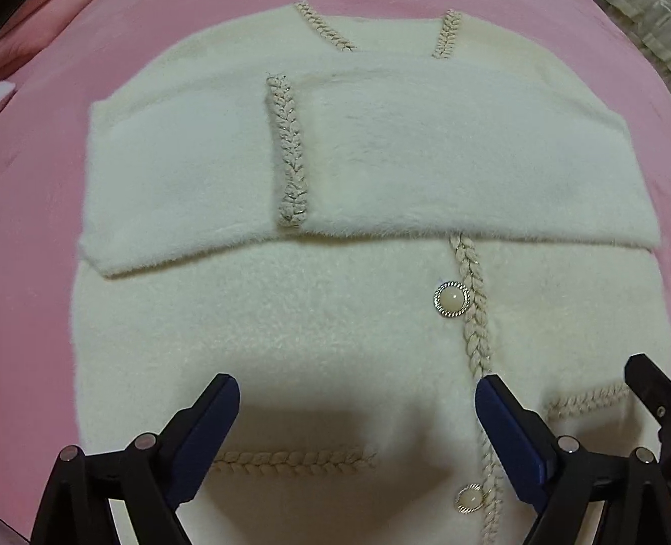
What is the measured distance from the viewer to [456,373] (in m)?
0.19

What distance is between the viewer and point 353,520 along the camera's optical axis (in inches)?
6.21

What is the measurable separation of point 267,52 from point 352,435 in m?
0.35

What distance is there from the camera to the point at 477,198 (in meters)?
0.21

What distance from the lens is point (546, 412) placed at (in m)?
0.17

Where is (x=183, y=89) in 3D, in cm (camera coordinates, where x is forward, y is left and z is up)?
(25.2, 15.8, 19.0)

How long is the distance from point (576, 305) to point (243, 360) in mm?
256

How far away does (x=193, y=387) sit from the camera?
18.5 centimetres

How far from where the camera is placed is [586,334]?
189mm

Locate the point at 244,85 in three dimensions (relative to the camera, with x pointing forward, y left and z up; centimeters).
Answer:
(24.6, 8.7, 17.6)

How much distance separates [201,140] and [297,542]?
0.32 m

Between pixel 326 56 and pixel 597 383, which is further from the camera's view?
pixel 326 56

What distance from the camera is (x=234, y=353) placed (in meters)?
0.19

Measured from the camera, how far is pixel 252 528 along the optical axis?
0.512ft

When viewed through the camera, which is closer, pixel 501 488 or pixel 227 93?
pixel 501 488

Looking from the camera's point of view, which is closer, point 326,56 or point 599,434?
point 599,434

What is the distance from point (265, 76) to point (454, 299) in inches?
10.05

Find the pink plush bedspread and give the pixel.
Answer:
(18, 265)
